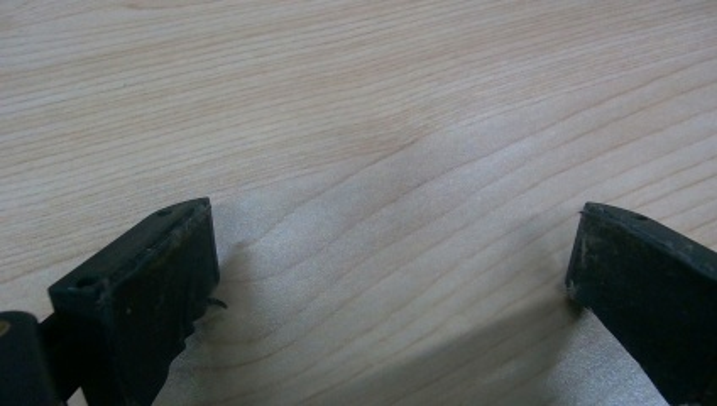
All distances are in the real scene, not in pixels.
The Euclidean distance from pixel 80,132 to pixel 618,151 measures 17.4 centimetres.
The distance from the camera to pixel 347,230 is 10.6 centimetres.
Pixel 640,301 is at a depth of 6.7 centimetres.
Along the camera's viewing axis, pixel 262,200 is 10.9 centimetres out.
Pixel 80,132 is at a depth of 11.8 centimetres.
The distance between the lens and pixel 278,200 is 10.9 centimetres.
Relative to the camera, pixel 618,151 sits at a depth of 11.7 centimetres.
